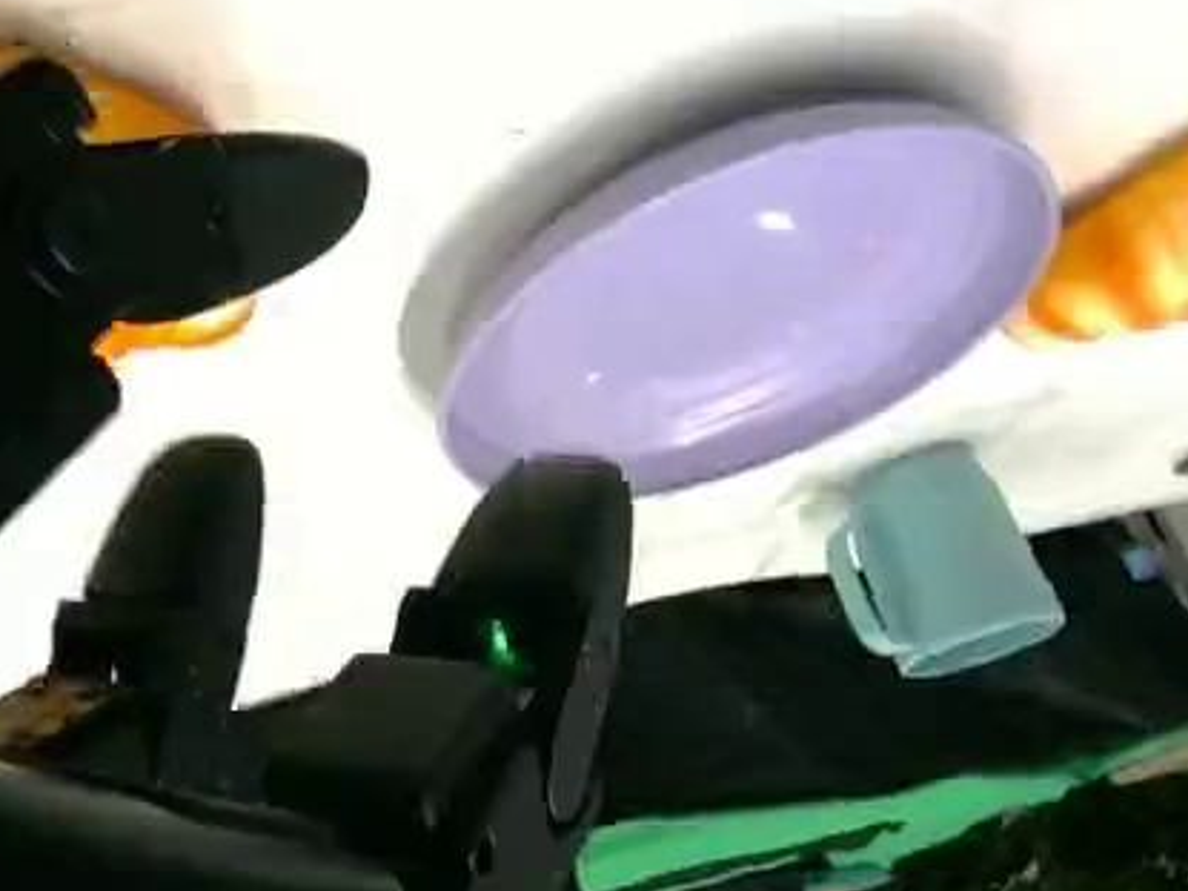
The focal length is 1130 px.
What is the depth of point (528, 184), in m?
0.29
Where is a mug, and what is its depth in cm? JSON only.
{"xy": [934, 568], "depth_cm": 51.7}
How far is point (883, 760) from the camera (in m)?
0.98
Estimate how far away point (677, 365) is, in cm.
39.8
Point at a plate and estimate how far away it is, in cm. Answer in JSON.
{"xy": [748, 296], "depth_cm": 36.7}
